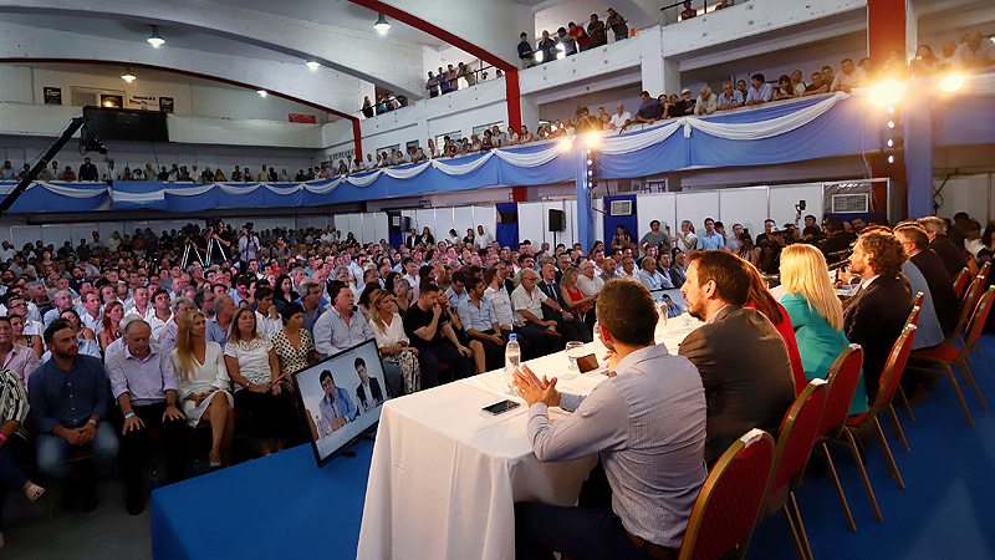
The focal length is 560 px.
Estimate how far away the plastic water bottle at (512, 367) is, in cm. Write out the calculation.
Endpoints: (513, 333), (512, 394)
Actual size: about 28.3 cm
Size in pixels = sqrt((513 - 512)^2 + (394 - 333)^2) = 61 px
Depth = focal length * actual size / size in pixels = 560 * 28.3 / 61 = 259.8 cm
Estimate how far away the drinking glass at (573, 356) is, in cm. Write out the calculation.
Endpoints: (574, 340), (575, 372)
Actual size: about 16.6 cm
Size in pixels = sqrt((575 - 574)^2 + (372 - 340)^2) = 32 px
Depth = focal length * actual size / size in pixels = 560 * 16.6 / 32 = 290.5 cm
